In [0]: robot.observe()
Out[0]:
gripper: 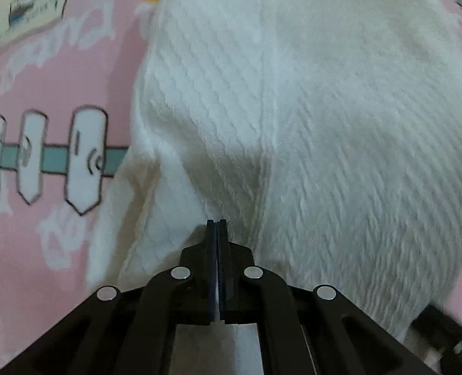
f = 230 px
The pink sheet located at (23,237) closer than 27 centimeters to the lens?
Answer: yep
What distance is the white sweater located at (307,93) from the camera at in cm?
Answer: 11.8
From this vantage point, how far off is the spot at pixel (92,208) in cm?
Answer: 15.2
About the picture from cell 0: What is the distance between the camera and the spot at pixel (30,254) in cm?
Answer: 14.3
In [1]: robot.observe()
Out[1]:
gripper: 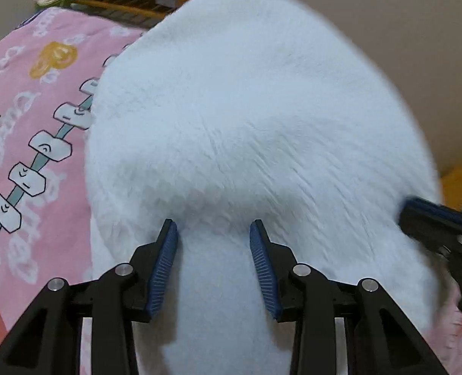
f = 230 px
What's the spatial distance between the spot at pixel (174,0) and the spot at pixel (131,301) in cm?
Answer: 127.3
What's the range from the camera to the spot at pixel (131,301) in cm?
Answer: 6.1
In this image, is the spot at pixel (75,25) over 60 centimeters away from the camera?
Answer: nope
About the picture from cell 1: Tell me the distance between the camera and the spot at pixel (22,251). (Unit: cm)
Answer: 17.7
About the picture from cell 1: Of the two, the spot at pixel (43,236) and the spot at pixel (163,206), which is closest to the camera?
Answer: spot at pixel (163,206)
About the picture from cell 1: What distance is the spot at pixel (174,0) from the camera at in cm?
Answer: 85.9
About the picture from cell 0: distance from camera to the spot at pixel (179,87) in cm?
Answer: 12.1
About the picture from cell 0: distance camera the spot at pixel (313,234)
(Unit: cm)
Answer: 11.3
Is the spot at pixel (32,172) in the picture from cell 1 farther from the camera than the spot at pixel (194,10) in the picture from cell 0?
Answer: yep
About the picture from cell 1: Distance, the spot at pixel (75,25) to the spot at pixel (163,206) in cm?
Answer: 52.3
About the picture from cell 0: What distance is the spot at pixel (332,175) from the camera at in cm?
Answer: 11.4
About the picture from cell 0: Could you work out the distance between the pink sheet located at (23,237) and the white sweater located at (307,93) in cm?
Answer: 25.2
